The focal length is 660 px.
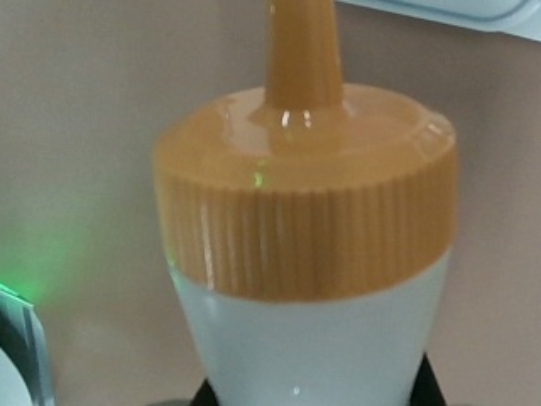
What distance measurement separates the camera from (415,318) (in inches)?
4.36

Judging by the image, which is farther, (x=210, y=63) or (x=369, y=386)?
(x=210, y=63)

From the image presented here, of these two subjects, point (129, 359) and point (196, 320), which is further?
point (129, 359)

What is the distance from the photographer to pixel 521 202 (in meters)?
0.302

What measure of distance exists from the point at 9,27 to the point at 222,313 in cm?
36.0

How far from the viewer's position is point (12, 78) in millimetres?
432

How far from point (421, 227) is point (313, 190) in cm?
2.1

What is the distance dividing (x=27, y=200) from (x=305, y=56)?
42.3cm

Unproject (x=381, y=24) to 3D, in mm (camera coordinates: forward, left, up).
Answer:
(292, -51, 82)

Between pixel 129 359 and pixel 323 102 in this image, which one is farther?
pixel 129 359

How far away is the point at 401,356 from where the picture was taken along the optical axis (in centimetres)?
11.4

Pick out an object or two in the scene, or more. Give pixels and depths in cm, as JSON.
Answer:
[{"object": "sauce bottle", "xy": [310, 383], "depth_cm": 11.1}]

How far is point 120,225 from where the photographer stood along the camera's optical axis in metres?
0.454

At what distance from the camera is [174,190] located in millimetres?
103

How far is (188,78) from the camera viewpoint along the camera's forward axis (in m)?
0.363

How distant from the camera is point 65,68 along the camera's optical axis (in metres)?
0.406

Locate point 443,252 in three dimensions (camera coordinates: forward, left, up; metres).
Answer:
(0.108, -0.029, -0.008)
